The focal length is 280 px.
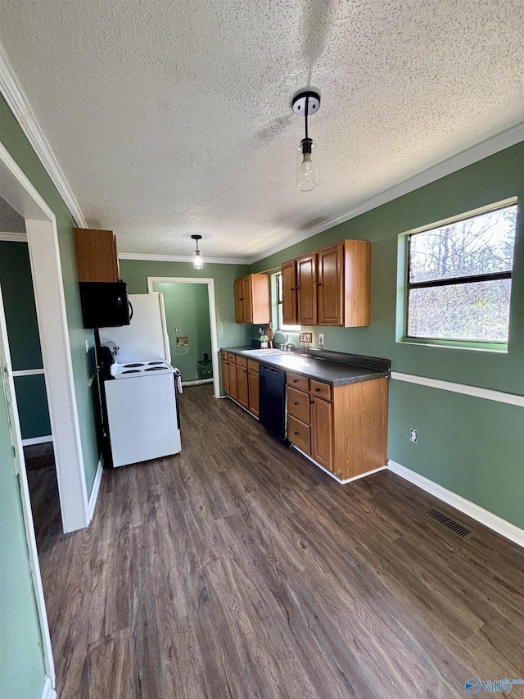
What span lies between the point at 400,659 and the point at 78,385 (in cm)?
250

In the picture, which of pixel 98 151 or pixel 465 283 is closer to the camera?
pixel 98 151

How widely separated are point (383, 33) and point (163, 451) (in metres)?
3.40

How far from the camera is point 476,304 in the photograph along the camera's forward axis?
79.7 inches

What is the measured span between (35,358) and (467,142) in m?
4.70

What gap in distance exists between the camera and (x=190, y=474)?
2754 mm

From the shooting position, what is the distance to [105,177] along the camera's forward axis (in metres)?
2.05

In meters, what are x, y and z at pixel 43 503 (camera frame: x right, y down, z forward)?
(-1.84, 1.30, 2.37)

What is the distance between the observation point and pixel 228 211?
2838 mm

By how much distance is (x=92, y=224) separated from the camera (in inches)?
122

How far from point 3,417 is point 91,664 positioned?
1.18m

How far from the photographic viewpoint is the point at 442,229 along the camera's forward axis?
7.23 feet

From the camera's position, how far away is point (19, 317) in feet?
11.2

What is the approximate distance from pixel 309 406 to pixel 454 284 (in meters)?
1.58

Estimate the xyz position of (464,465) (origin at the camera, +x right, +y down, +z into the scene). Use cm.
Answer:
(150, 86, 208)

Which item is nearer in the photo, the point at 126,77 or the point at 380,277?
the point at 126,77

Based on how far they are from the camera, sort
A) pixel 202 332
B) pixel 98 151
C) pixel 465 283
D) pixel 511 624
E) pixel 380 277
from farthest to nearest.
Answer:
pixel 202 332, pixel 380 277, pixel 465 283, pixel 98 151, pixel 511 624

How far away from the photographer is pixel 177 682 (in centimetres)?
116

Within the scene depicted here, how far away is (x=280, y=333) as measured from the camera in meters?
4.53

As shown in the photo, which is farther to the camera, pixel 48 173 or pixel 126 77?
pixel 48 173

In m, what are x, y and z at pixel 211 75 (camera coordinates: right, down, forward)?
(-0.21, -1.16, 1.20)

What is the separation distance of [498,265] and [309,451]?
2.15 metres

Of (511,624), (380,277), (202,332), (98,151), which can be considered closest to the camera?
(511,624)
